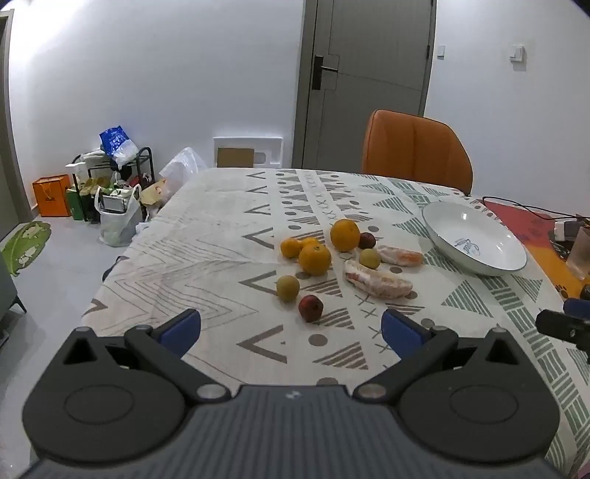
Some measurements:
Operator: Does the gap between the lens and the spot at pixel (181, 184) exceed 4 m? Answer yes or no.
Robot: no
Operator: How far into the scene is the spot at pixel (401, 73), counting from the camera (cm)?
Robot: 146.2
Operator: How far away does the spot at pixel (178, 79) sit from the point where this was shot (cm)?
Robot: 142.6
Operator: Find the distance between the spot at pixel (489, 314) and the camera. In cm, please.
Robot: 27.7
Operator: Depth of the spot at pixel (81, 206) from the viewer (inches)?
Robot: 63.2
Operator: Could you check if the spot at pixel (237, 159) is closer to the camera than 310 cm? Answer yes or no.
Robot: yes
